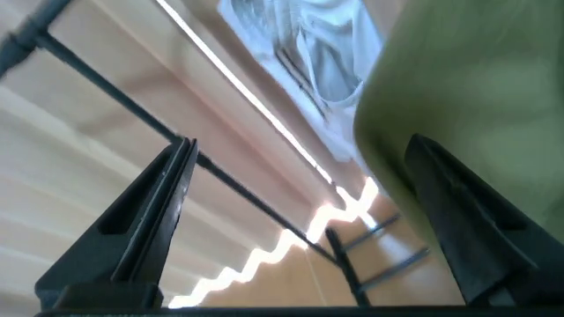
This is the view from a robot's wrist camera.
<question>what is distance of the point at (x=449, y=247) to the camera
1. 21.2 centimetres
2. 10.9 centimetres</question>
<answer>2. 10.9 centimetres</answer>
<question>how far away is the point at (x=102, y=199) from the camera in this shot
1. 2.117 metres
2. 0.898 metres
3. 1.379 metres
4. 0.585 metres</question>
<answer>2. 0.898 metres</answer>
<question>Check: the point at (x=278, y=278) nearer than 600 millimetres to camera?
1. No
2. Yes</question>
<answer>1. No</answer>
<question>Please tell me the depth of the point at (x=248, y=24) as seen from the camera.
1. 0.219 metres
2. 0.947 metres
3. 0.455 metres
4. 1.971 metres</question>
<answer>3. 0.455 metres</answer>
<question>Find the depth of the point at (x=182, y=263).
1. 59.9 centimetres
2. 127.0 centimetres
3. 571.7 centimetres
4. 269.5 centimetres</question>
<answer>2. 127.0 centimetres</answer>
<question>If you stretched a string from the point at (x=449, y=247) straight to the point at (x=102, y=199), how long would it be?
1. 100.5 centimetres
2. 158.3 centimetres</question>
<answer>1. 100.5 centimetres</answer>
